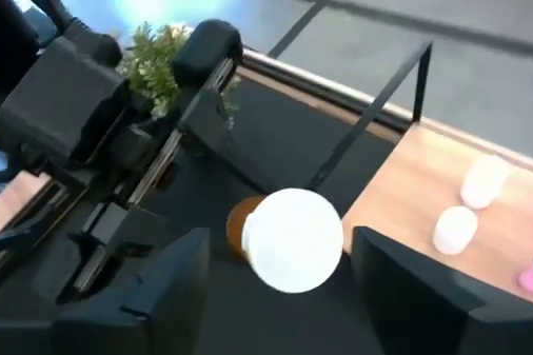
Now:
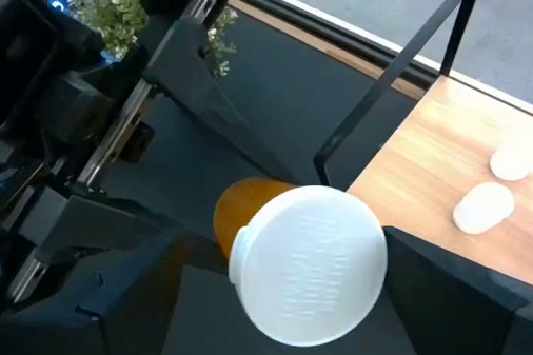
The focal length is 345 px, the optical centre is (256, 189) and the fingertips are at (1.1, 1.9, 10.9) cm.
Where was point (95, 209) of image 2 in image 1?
[146, 216]
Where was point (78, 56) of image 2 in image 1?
[138, 114]
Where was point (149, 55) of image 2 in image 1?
[181, 112]
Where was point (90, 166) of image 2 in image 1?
[138, 191]
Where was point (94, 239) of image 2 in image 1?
[144, 238]
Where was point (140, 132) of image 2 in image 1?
[170, 168]
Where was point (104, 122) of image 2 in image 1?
[150, 159]
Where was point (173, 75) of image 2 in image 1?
[200, 125]
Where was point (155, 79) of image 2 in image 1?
[186, 128]
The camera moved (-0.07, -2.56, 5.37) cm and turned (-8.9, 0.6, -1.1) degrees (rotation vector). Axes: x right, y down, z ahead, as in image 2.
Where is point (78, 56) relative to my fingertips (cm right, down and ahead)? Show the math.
Same point in image 1: (138, 114)
Lens distortion: small
Without the rotation = (138, 114) rotated by (8.9, -0.6, 1.1) degrees = (130, 53)
Shift in x = 130 - 78 = 52 px
Pixels from centre = 130 - 256 = -126 px
Depth = (focal length × move right - pixels from centre × move ahead) / shift = (345 × (-0.07) - (-126) × 5.37) / 52 = (-24.15 - (-676.62)) / 52 = 652.47 / 52 = 12.5 cm
Right of the camera = (x - centre x) × depth / focal length = (78 - 256) × 12.5 / 345 = -6.4 cm
Down from the camera = (y - centre y) × depth / focal length = (56 - 189) × 12.5 / 345 = -4.8 cm
Offset = (right, down, depth) - fingertips = (-6.4, -4.8, 12.5) - (1.1, 1.9, 10.9) = (-7.5, -6.7, 1.6) cm
Between the fingers? no
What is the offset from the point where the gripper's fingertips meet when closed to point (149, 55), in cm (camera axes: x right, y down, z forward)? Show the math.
Same point in image 1: (181, 112)
Lens distortion: small
Without the rotation = (181, 112) rotated by (8.9, -0.6, 1.1) degrees = (176, 51)
Shift in x = 176 - 149 = 27 px
Pixels from centre = 176 - 256 = -80 px
Depth = (focal length × move right - pixels from centre × move ahead) / shift = (345 × (-0.07) - (-80) × 5.37) / 27 = (-24.15 - (-429.6)) / 27 = 405.45 / 27 = 15.0 cm
Right of the camera = (x - centre x) × depth / focal length = (149 - 256) × 15.0 / 345 = -4.7 cm
Down from the camera = (y - centre y) × depth / focal length = (55 - 189) × 15.0 / 345 = -5.8 cm
Offset = (right, down, depth) - fingertips = (-4.7, -5.8, 15.0) - (1.1, 1.9, 10.9) = (-5.8, -7.7, 4.1) cm
Between the fingers? no
